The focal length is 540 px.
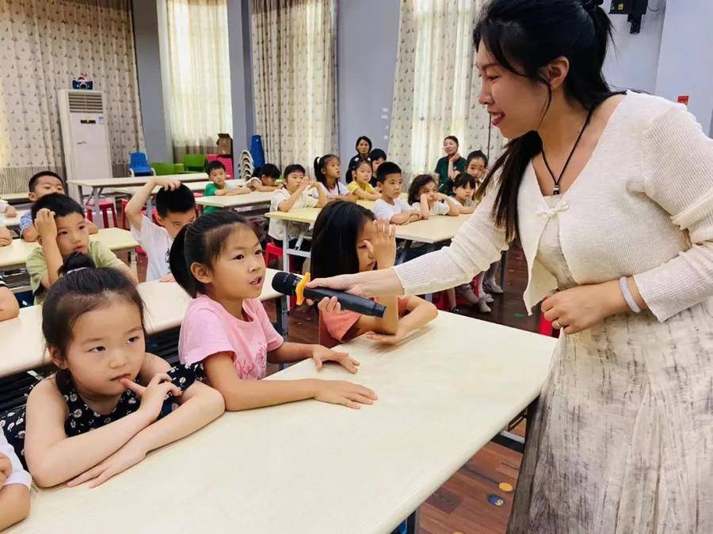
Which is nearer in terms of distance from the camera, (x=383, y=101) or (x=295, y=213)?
(x=295, y=213)

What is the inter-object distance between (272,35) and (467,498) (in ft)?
24.5

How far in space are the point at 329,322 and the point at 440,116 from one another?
5.32m

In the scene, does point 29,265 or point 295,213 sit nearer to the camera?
point 29,265

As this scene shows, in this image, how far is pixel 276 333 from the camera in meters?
1.42

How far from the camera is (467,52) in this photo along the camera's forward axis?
236 inches

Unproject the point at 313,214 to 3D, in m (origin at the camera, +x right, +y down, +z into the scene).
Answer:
(-0.30, -0.37, 3.77)

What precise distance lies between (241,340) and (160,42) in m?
8.72

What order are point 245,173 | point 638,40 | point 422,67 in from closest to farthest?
point 638,40, point 422,67, point 245,173

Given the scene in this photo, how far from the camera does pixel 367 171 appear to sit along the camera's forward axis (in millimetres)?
4844

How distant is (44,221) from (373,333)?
1.39 metres

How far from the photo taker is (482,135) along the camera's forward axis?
19.5 feet

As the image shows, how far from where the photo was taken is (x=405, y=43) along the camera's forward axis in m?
6.46

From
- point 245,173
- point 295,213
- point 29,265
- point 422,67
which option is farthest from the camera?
point 245,173

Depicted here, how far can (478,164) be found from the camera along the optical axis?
4.55 m

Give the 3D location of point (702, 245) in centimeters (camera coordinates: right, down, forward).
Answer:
(52, -3, 81)

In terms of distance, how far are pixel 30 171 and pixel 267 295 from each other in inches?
288

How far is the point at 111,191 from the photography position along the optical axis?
610 cm

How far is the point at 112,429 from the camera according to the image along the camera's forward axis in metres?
0.87

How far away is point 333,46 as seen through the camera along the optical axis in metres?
7.21

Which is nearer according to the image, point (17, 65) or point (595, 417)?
point (595, 417)

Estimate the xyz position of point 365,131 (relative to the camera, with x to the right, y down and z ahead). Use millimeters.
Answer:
(124, -1831, 7254)

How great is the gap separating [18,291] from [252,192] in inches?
107
